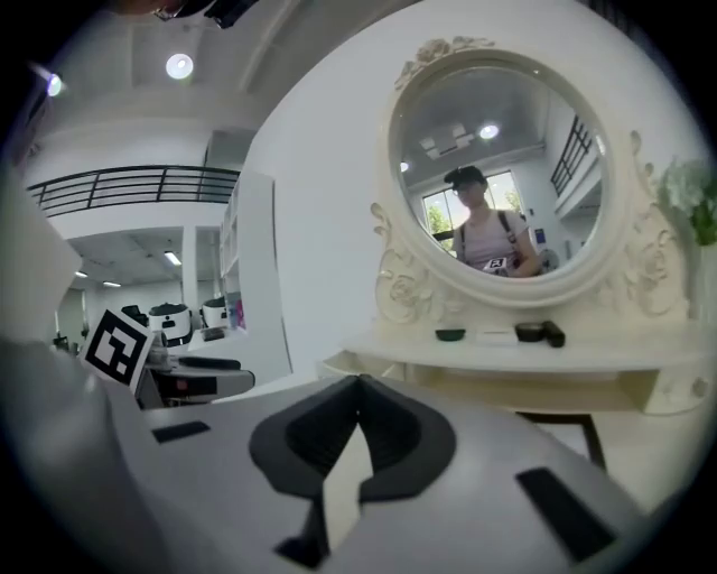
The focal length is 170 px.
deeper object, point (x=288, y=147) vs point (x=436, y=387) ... Point (x=288, y=147).
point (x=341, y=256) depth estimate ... 0.573 m.
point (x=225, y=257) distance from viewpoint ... 1.345 m.
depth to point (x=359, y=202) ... 0.485 m.
